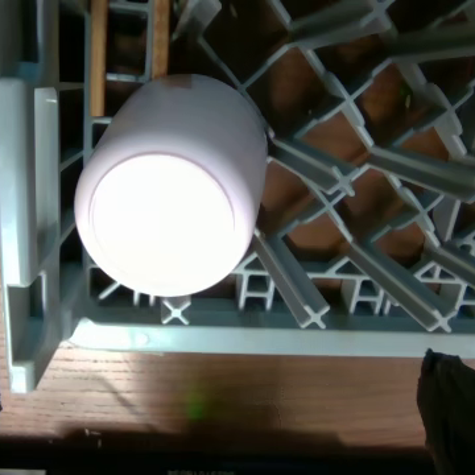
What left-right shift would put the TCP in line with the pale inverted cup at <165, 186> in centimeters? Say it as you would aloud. left: one centimetre
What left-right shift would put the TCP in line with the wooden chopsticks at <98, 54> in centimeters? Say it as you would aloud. left: four centimetres
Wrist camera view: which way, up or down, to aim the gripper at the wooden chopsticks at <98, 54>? up
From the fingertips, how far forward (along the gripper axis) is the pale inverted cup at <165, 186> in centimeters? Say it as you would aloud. five centimetres
